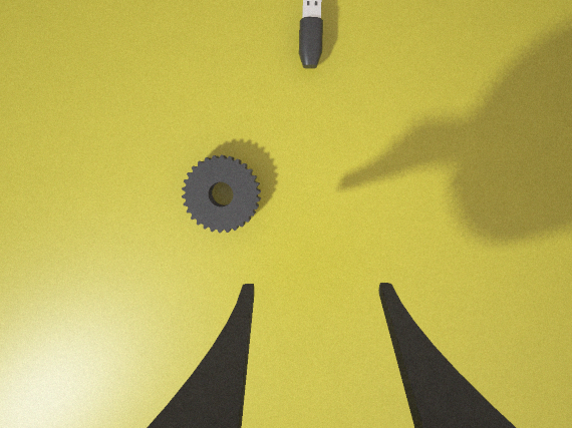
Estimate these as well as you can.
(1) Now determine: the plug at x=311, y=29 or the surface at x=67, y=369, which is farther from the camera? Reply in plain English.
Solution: Checking the plug at x=311, y=29 against the surface at x=67, y=369, the farther from the camera turns out to be the surface at x=67, y=369.
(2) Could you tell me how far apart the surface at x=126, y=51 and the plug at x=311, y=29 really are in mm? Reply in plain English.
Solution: The actual distance between the surface at x=126, y=51 and the plug at x=311, y=29 is close to 87 millimeters.
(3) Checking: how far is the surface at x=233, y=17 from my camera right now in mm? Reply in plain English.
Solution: Looking through the camera, the surface at x=233, y=17 is about 173 millimeters away.
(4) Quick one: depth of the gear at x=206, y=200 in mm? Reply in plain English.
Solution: The estimated depth of the gear at x=206, y=200 from the camera is 174 millimeters.
